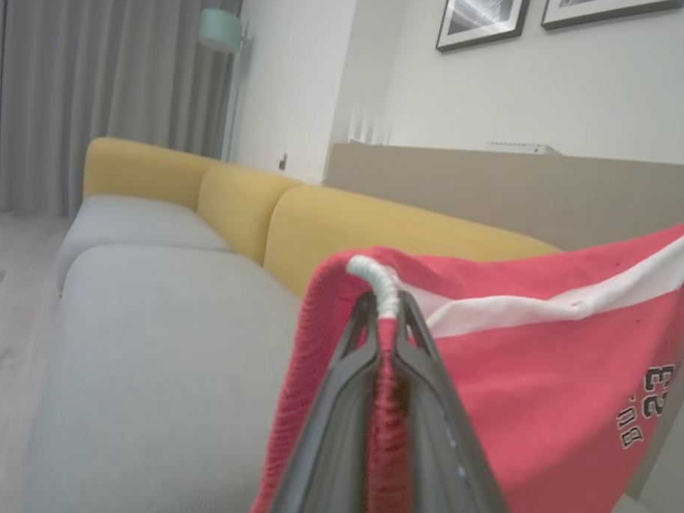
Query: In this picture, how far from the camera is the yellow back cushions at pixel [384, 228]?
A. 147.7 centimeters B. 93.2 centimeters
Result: B
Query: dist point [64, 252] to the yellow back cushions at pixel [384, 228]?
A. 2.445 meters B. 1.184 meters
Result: B
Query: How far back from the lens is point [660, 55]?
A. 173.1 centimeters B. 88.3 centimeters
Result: B
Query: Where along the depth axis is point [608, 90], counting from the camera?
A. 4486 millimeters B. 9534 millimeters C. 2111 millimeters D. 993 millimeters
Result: D
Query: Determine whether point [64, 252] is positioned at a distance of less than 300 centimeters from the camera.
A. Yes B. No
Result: A
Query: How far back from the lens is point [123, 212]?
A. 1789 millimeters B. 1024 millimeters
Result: A
